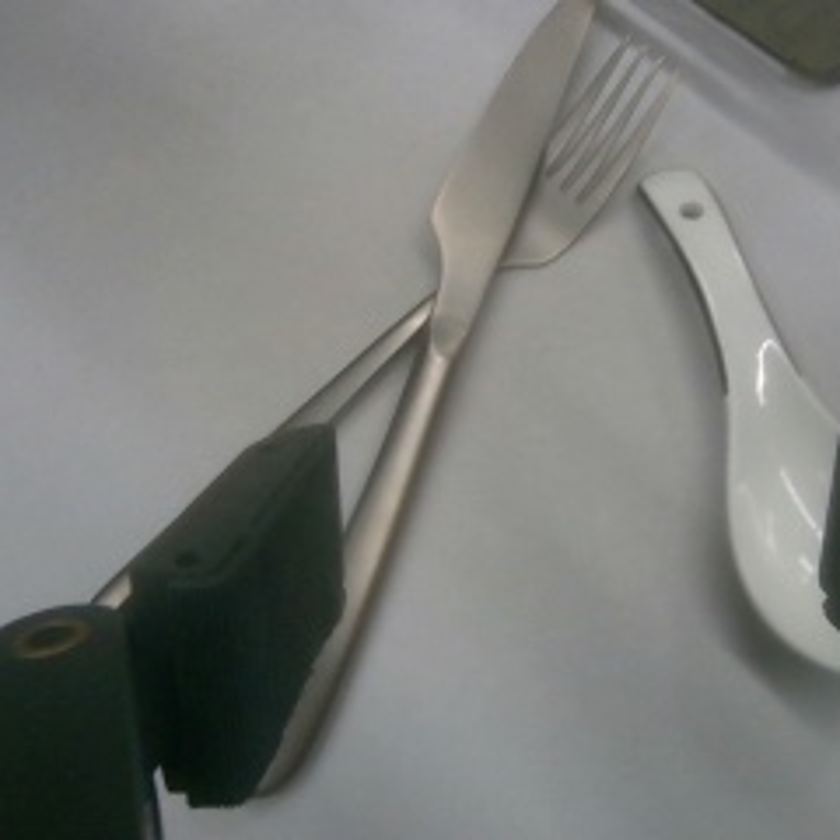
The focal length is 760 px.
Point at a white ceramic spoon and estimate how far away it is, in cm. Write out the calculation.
Position in the image: (778, 421)
Opposite edges: (711, 192), (831, 667)
Span in pixels = √((831 − 711)² + (667 − 192)²) = 490 px
Physical span ≈ 11.6 cm
Distance = focal length × physical span / span in pixels = 760 × 11.6 / 490 = 18.0 cm
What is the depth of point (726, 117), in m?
0.213
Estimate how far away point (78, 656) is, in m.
0.062
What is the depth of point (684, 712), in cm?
16.4
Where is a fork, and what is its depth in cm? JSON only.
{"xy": [603, 131], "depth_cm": 20.9}
